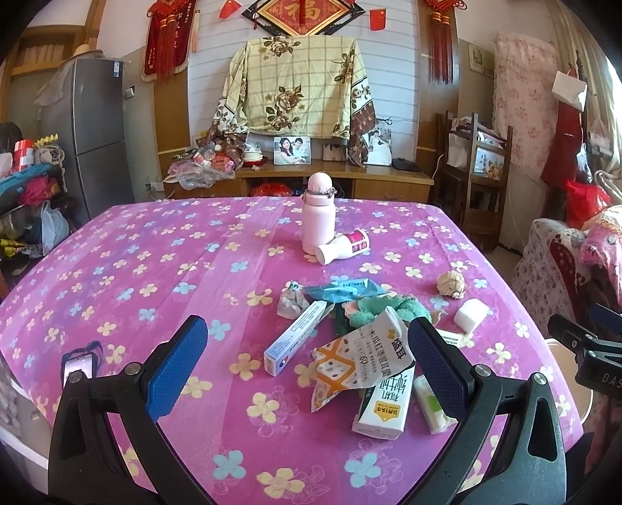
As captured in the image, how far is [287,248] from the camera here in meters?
0.531

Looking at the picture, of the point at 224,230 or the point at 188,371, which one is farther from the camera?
the point at 224,230

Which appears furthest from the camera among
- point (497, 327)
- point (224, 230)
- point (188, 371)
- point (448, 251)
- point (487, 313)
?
point (224, 230)

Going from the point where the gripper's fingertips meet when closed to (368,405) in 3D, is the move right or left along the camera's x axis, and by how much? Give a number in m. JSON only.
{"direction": "right", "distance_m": 0.060}

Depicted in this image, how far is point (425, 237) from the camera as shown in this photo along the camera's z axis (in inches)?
23.16

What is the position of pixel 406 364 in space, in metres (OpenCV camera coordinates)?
(0.095, 0.107, 0.200)

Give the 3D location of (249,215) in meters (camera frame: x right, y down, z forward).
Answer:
(-0.172, -0.113, 0.691)

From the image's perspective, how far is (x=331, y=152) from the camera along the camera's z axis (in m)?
1.626

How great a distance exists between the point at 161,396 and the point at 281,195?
1.510 m

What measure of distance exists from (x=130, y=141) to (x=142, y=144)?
0.162 meters

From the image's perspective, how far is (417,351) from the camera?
0.100 m

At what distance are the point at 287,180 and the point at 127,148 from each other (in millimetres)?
1582

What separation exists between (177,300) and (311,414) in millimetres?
295

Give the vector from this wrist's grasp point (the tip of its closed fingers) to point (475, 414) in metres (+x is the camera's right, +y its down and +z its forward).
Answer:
(0.048, 0.011, -0.087)

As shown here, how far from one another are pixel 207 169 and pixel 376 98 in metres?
1.271

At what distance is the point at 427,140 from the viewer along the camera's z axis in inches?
60.11

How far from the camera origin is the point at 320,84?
50.37 inches

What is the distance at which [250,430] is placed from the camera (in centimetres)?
20.3

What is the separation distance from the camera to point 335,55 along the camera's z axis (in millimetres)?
1157

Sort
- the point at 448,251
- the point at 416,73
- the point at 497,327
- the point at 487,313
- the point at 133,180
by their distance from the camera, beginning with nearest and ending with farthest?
the point at 497,327 < the point at 487,313 < the point at 448,251 < the point at 416,73 < the point at 133,180

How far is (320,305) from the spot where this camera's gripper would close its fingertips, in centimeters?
19.1

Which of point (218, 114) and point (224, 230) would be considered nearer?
point (224, 230)

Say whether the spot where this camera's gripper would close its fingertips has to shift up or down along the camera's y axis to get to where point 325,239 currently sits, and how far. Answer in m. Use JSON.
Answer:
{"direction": "up", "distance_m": 0.065}

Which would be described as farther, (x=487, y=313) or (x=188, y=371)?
(x=487, y=313)

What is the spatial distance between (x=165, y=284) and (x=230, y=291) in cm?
14.7

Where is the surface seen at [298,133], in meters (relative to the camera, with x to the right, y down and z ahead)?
(-0.063, -0.820, 1.490)

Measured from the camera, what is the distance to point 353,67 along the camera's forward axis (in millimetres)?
1170
